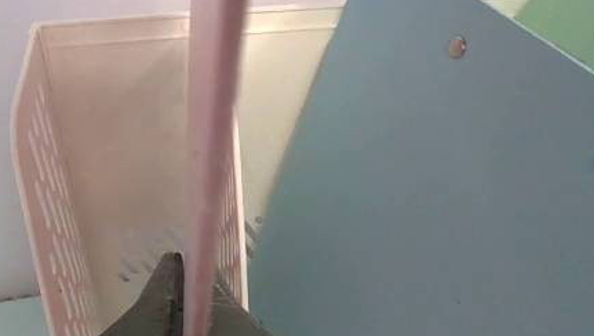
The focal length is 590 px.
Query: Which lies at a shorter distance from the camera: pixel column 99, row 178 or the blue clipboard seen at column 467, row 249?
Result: The blue clipboard seen at column 467, row 249
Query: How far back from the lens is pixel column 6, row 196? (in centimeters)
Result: About 40.5cm
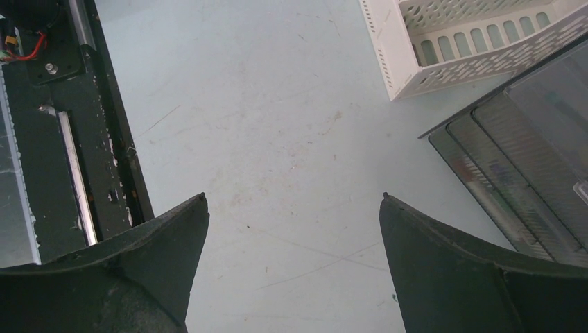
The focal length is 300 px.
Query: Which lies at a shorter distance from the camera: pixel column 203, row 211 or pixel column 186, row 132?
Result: Pixel column 203, row 211
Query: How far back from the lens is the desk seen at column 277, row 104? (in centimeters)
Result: About 39.8cm
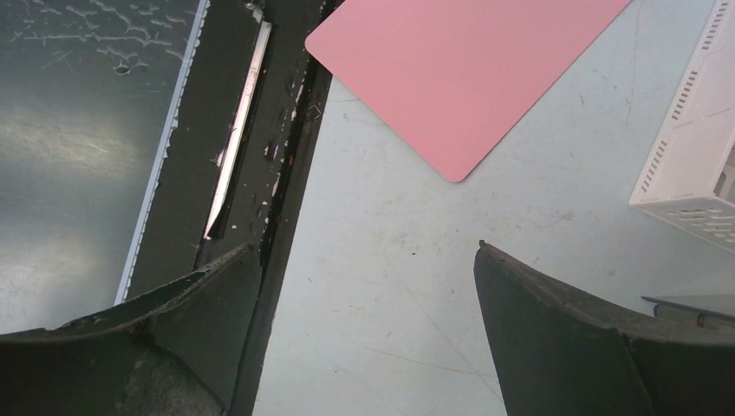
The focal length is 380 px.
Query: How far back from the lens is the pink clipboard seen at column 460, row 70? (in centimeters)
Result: About 38.8cm
